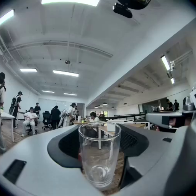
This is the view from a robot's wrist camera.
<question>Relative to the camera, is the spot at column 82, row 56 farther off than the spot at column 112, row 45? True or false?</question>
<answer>true</answer>
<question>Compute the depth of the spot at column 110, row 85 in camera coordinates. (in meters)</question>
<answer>2.1 m</answer>
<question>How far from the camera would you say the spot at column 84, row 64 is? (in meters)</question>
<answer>2.9 m</answer>
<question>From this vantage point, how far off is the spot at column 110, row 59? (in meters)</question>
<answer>2.3 m</answer>
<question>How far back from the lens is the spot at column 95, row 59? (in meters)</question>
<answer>2.6 m</answer>
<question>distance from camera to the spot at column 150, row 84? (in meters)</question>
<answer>4.5 m</answer>
